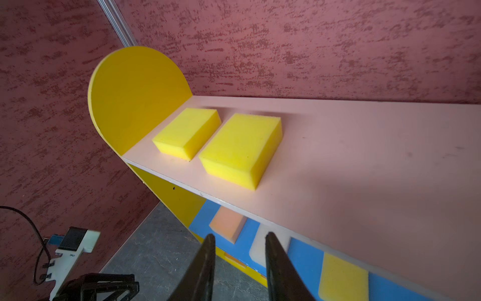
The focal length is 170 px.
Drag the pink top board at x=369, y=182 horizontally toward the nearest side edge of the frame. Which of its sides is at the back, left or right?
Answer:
Left.
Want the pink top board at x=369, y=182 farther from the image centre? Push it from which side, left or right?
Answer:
Left.
